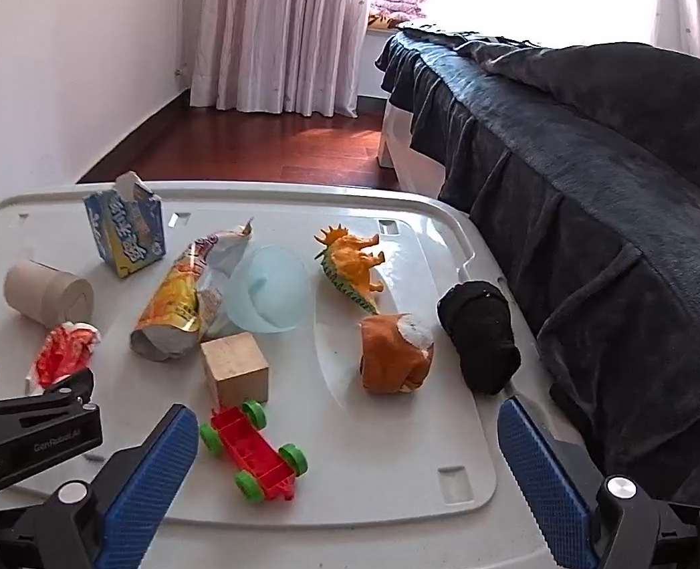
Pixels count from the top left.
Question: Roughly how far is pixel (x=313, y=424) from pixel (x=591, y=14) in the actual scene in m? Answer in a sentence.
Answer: I'd say 3.098 meters.

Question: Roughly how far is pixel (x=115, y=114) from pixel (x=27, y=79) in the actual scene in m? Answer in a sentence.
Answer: I'd say 0.524 meters.

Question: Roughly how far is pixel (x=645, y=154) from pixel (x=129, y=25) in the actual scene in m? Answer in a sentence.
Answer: I'd say 1.530 meters.

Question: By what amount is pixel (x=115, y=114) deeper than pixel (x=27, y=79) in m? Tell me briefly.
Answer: Approximately 0.511 meters.

